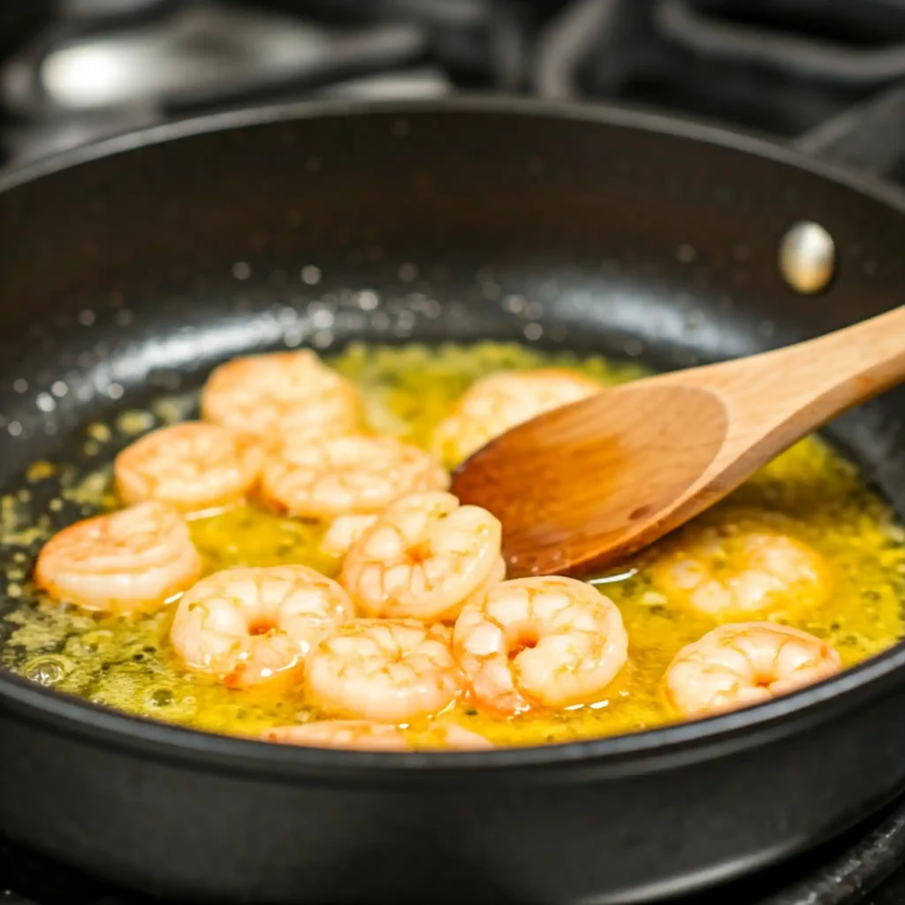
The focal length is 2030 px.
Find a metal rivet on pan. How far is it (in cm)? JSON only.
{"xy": [807, 257], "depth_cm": 52.4}
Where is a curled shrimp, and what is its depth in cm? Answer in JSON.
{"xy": [346, 476], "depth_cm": 47.3}
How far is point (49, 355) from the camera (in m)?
0.525
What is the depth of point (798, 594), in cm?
44.9
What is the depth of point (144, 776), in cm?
35.1
